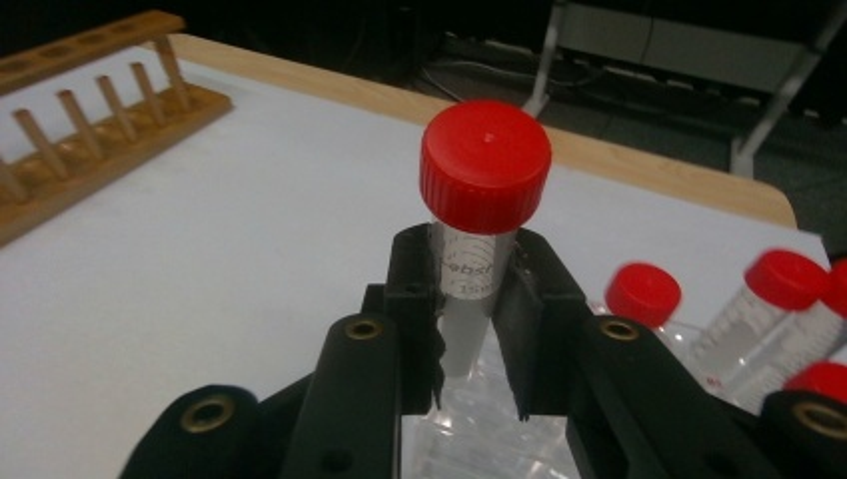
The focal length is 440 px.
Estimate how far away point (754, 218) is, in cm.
38.7
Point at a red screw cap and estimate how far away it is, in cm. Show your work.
Position in the image: (786, 278)
Edge pixels: (772, 302), (803, 256)
Apparent size = sqrt((803 - 772)^2 + (302 - 256)^2) = 55 px
True size: about 1.9 cm
Depth = focal length * true size / apparent size = 440 * 1.9 / 55 = 15.2 cm
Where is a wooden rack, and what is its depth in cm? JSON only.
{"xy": [78, 164], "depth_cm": 34.7}
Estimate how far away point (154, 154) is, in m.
0.38
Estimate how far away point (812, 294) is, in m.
0.14
